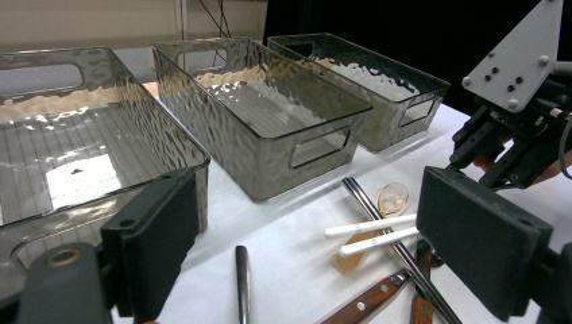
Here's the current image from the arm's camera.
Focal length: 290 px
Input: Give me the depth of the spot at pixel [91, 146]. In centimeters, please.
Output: 31.5 cm
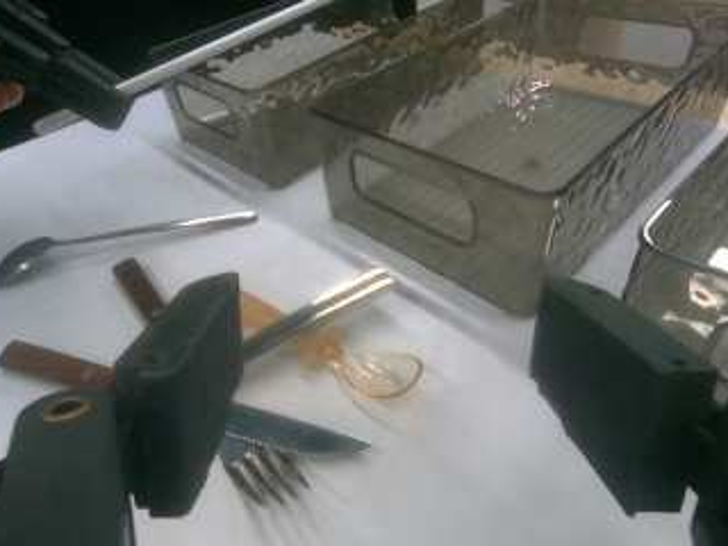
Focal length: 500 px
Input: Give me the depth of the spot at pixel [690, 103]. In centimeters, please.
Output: 28.9 cm
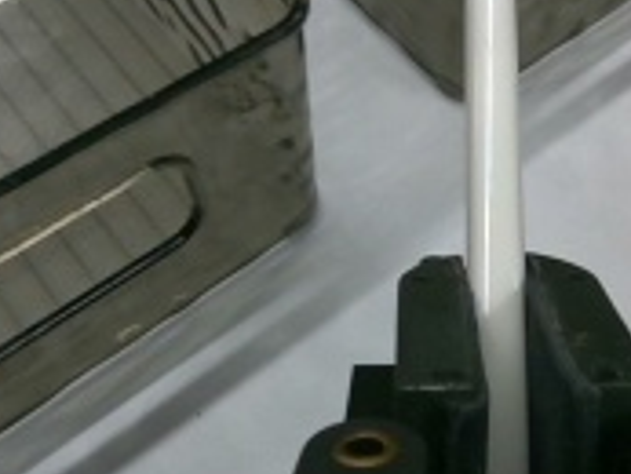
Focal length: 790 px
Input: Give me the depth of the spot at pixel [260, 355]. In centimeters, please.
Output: 19.9 cm
